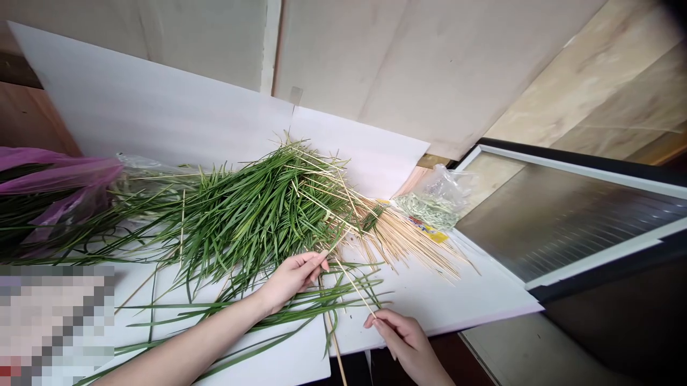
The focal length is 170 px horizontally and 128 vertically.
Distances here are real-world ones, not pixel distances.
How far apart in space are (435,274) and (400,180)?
0.483 m

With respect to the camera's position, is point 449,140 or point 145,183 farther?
point 449,140

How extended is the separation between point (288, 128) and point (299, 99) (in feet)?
0.358

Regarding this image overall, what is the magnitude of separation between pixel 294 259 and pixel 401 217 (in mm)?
503

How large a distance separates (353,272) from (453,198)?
512 millimetres

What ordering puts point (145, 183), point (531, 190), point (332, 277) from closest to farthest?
point (332, 277)
point (145, 183)
point (531, 190)

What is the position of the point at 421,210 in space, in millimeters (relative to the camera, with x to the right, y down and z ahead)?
(341, 81, 691)

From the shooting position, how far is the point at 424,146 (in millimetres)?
664

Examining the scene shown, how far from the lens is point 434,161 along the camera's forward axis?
0.805 metres

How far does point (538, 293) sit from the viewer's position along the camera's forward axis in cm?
47.1

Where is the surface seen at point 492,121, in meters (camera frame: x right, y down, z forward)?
(0.587, -0.374, 0.645)

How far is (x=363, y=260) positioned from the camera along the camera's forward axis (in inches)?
16.54

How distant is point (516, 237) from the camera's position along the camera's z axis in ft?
2.497

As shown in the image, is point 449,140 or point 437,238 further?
point 449,140

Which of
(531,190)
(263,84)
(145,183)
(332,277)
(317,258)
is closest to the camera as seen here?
(317,258)

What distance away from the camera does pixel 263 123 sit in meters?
0.488

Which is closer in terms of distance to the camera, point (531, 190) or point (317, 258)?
point (317, 258)

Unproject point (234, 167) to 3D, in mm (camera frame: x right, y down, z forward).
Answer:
(-301, -110, 506)

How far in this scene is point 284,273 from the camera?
252 millimetres

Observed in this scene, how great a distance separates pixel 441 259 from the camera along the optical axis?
50.2 centimetres

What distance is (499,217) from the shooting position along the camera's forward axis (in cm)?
70.3

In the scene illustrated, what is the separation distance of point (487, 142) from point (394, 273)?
692mm

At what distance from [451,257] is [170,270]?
68.1 centimetres
